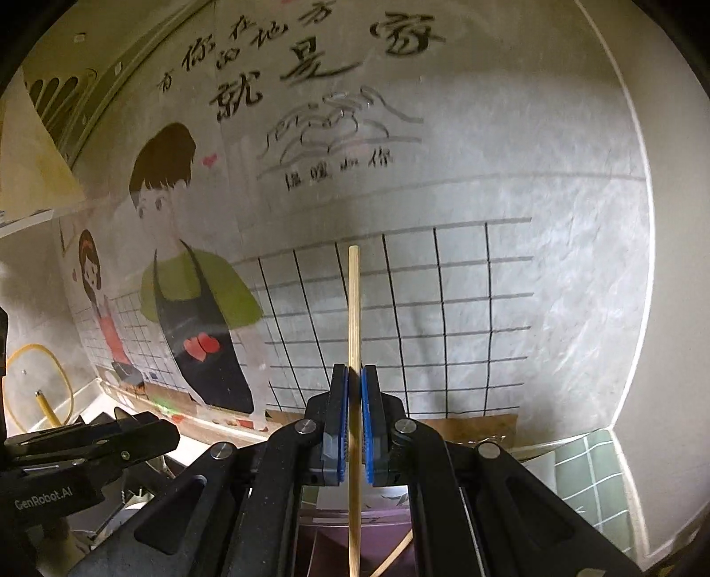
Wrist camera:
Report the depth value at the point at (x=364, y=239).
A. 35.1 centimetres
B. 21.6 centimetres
B. 21.6 centimetres
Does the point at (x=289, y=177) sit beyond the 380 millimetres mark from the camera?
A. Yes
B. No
B. No
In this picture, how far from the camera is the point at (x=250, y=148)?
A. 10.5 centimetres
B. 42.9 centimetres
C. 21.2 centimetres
C. 21.2 centimetres
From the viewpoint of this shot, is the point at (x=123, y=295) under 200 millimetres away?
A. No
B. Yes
A. No
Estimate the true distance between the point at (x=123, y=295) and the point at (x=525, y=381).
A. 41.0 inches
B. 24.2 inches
B. 24.2 inches
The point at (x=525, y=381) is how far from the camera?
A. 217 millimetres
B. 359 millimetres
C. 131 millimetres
A. 217 millimetres
